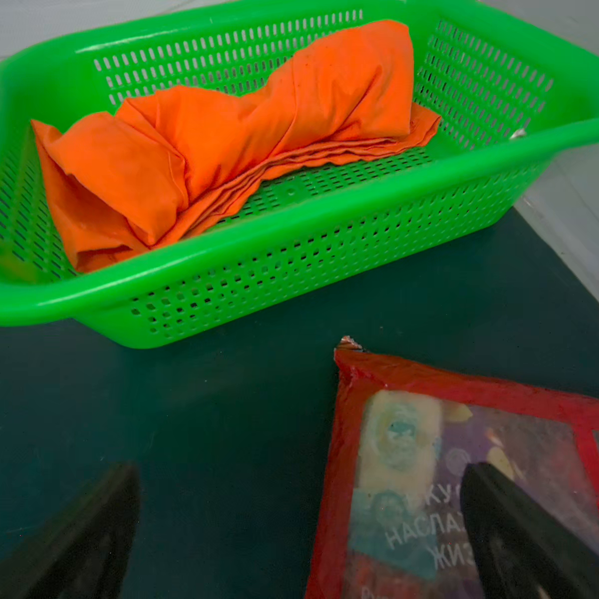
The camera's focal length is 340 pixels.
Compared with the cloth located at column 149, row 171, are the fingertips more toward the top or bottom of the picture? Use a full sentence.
The fingertips are nearer the bottom of the picture than the cloth located at column 149, row 171.
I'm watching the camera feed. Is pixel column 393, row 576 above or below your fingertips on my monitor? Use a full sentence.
Pixel column 393, row 576 appears below the fingertips in the camera image.
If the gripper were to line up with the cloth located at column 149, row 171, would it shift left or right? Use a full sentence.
The cloth located at column 149, row 171 is positioned to the gripper's left.
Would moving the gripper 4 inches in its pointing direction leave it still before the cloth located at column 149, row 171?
yes
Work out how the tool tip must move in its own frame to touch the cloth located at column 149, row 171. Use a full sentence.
Using the gripper's own axes, the move from the fingertips to the cloth located at column 149, row 171 is 3.8 inches to the left, 2.2 inches up and 7.1 inches forward.
